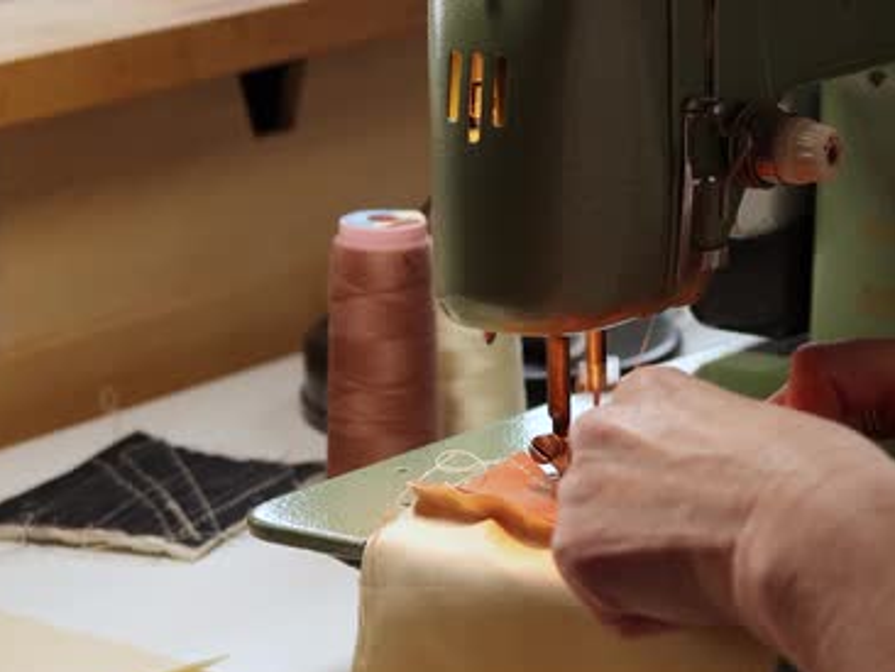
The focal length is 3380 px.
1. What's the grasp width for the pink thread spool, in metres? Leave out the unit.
0.05
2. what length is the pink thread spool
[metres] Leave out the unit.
0.11
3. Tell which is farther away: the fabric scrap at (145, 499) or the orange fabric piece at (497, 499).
fabric scrap
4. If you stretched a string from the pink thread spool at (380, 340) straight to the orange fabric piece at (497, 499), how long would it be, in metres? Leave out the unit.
0.26
